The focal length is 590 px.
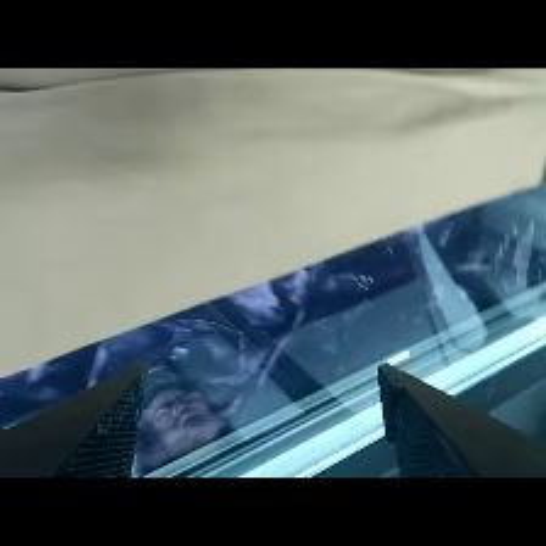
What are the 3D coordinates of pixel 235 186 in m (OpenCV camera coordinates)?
(-0.012, -0.056, 0.340)

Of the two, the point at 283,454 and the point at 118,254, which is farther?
the point at 283,454

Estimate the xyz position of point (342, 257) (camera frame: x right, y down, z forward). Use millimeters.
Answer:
(62, -18, 418)

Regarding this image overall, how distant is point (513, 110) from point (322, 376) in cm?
24.6

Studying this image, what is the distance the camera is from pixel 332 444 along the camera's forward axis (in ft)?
1.67

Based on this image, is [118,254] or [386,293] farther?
[386,293]

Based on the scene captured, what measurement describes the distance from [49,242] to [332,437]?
0.31 metres

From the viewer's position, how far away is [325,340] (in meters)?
0.45

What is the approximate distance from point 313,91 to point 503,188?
0.22 metres

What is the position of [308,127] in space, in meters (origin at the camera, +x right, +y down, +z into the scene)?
(0.032, -0.092, 0.348)

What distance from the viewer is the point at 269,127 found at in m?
0.33

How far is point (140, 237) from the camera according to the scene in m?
0.32

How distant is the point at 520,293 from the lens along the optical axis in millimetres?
560

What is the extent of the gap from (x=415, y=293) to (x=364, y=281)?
0.204 ft

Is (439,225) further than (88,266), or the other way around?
(439,225)

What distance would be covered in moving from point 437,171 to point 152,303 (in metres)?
0.23

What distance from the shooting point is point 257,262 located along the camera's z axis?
37.4 cm

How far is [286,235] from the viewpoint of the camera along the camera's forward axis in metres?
0.38

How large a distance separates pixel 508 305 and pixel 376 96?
292mm

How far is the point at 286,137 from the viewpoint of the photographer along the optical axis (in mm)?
343

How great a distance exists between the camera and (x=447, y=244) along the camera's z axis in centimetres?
47.1
